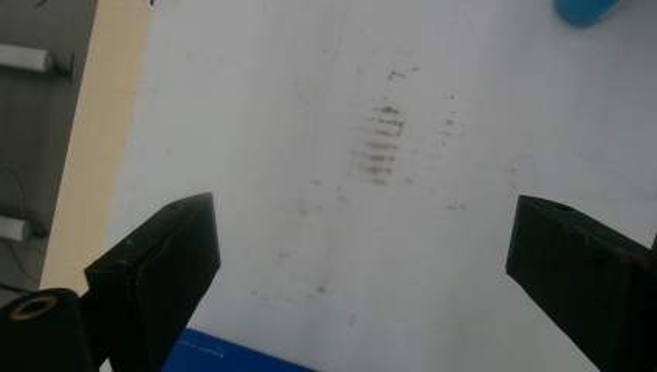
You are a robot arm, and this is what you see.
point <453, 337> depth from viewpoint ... 29.9 centimetres
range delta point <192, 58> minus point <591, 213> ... 5.7 centimetres
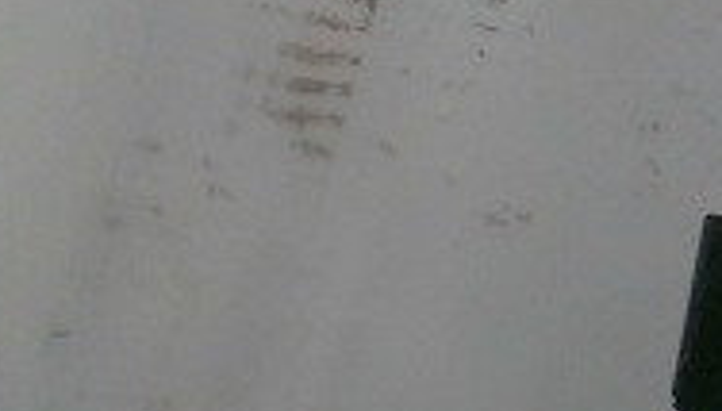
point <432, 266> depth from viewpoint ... 29.7 centimetres
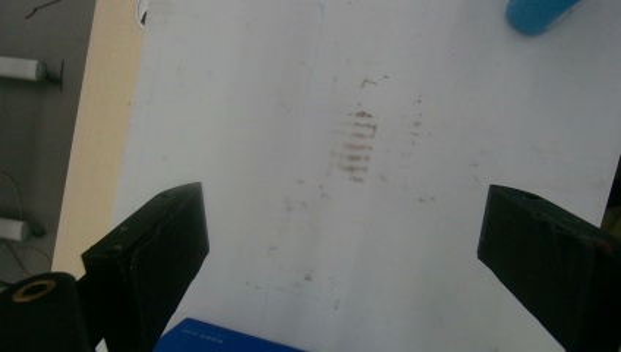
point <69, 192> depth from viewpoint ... 39.1 centimetres
